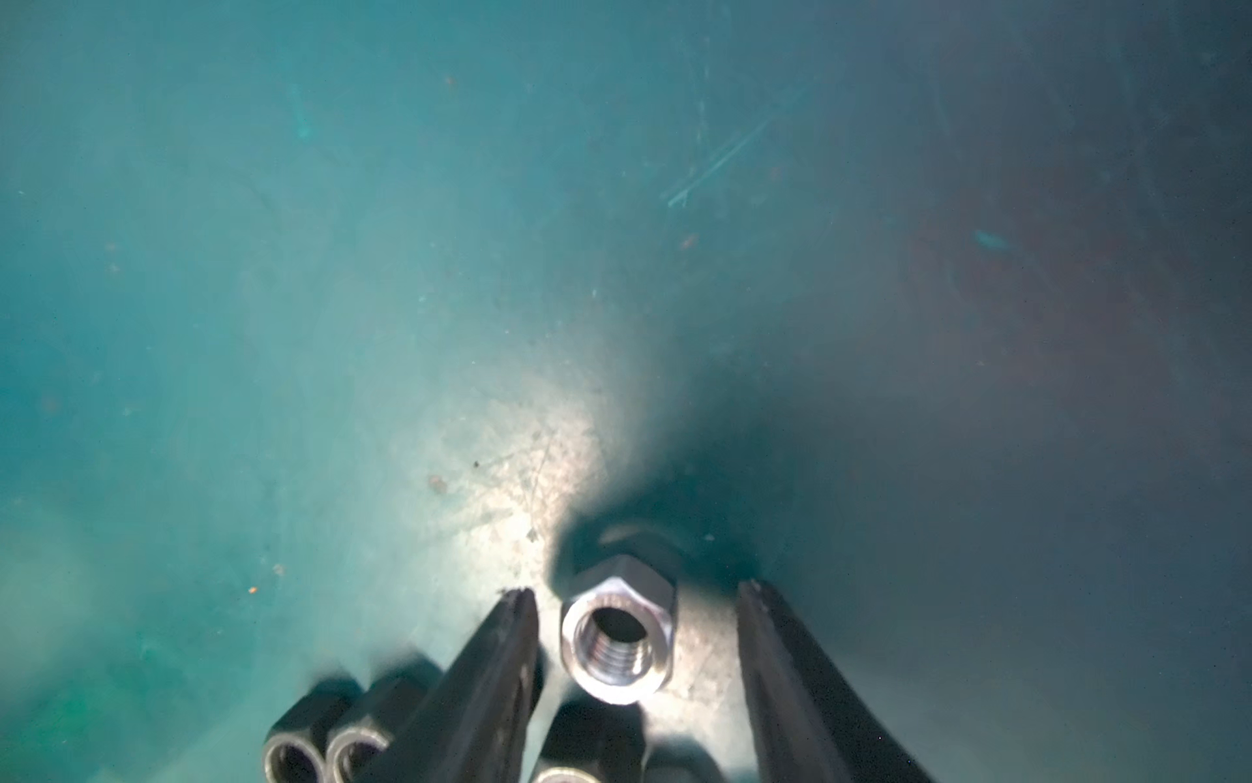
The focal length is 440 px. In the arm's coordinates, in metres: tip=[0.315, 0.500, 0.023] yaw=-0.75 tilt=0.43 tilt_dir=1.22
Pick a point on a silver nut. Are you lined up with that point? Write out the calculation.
Silver nut: pixel (618, 640)
Spot straight below the gripper: (645, 636)
Offset right in the picture ≈ -0.006 m
Offset up in the picture ≈ -0.003 m
Picture right, in the arm's axes = (cos(yaw), sin(yaw)) = (cos(-0.75), sin(-0.75)) = (0.732, -0.682)
Picture up, in the arm's axes = (-sin(yaw), cos(yaw)) = (0.682, 0.732)
Move = offset right × picture right + offset up × picture up = -0.006 × (0.732, -0.682) + (-0.003) × (0.682, 0.732) = (-0.006, 0.002) m
Target = tip + move = (0.315, 0.500) + (-0.006, 0.002) = (0.309, 0.502) m
Distance to move = √((-0.006)² + 0.002²) = 0.006 m
Lined up (within 0.02 m)? 0.006 < 0.02, so yes
